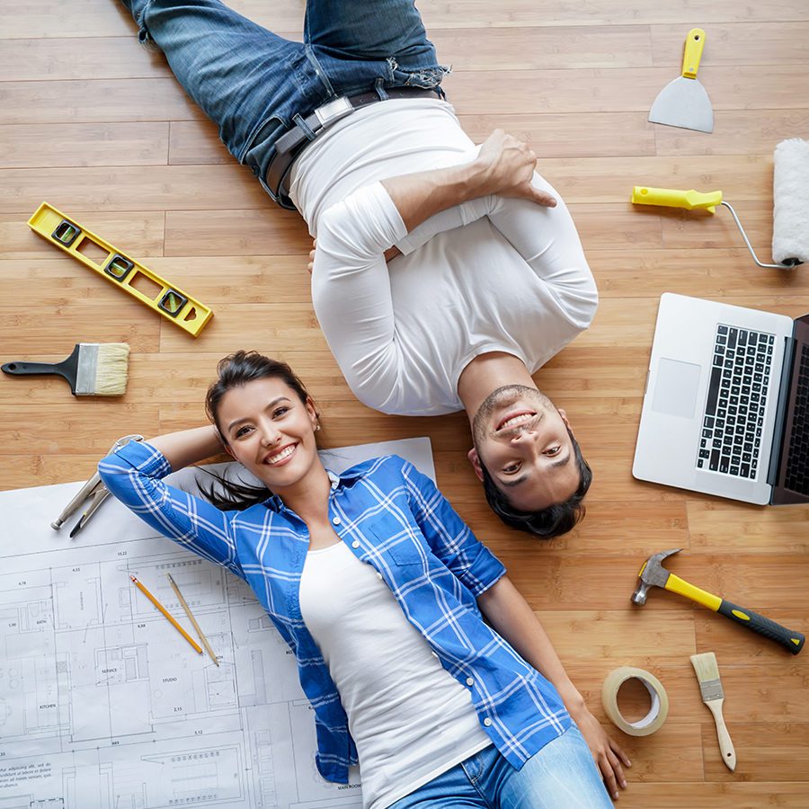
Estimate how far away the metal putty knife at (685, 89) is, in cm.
183.2
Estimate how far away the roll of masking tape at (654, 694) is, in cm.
159.8
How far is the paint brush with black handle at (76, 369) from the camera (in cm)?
173.1
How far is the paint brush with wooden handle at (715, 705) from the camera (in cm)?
165.4
